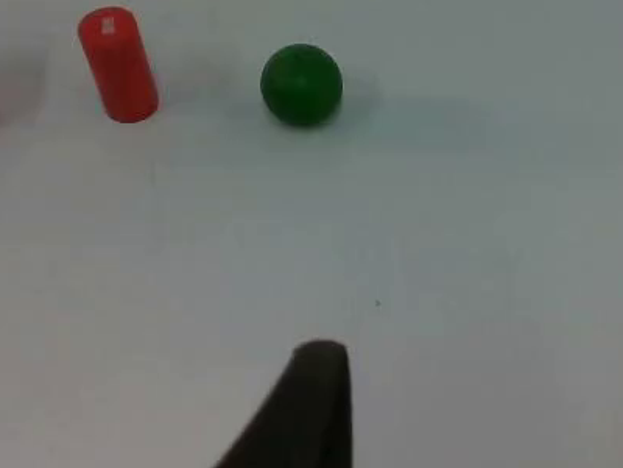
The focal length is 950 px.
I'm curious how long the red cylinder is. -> 6.6 cm
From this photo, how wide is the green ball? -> 4.2 cm
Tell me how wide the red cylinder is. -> 2.9 cm
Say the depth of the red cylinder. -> 48.3 cm
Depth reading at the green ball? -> 49.0 cm
